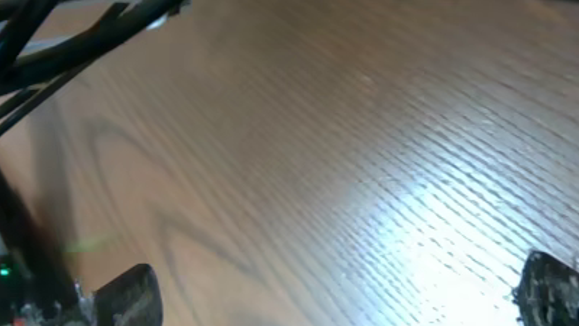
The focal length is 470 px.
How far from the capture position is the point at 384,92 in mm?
191

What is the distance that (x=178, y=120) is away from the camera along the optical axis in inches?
11.77

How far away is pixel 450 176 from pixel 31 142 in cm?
44.2

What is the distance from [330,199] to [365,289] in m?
0.043

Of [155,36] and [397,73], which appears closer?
[397,73]

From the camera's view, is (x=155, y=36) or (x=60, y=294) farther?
(x=60, y=294)

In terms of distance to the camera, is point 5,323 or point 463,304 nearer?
point 463,304

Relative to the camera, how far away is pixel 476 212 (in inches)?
6.68

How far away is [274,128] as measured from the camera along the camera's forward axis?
0.785 ft

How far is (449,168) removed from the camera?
0.575 ft

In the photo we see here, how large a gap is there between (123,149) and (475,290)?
26.8cm

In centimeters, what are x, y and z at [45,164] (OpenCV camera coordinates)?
(-22.9, 0.1, 46.3)

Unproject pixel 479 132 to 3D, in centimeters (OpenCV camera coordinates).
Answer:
(6.9, -1.1, 16.5)

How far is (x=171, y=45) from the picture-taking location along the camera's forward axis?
0.294 metres

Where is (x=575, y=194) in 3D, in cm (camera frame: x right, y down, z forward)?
(9.3, 1.0, 14.5)

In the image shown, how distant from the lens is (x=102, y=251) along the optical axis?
40.0 centimetres

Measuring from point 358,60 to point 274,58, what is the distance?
0.169ft

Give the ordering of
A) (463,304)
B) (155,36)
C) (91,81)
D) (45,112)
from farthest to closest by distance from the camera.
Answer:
(45,112) > (91,81) > (155,36) > (463,304)

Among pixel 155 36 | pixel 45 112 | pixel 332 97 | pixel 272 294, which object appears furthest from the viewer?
pixel 45 112

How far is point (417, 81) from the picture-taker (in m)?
0.179

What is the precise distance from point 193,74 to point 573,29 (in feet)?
0.671

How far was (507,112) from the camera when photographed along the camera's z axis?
0.157 metres

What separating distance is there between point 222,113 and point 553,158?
0.572 ft
